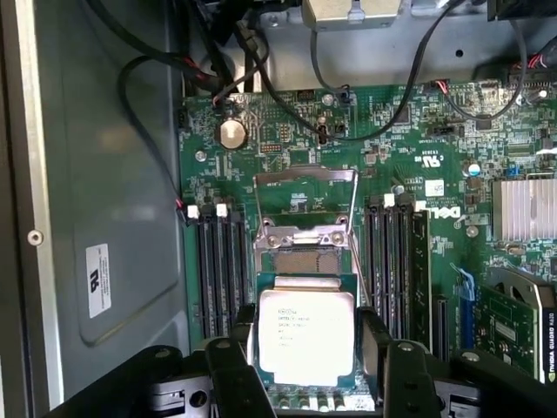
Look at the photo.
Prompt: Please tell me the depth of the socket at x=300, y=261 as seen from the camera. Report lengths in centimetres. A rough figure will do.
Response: It's 25 centimetres away.

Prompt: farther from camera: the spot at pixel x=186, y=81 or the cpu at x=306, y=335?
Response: The more distant is the spot at pixel x=186, y=81.

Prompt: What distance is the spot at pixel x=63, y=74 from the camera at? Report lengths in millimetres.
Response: Close to 129 millimetres.

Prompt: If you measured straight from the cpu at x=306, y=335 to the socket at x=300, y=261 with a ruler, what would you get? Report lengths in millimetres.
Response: I'd say 114 millimetres.

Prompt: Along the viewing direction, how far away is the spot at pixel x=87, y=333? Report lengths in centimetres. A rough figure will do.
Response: Approximately 14 centimetres.

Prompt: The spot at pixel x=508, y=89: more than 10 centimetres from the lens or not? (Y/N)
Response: Y

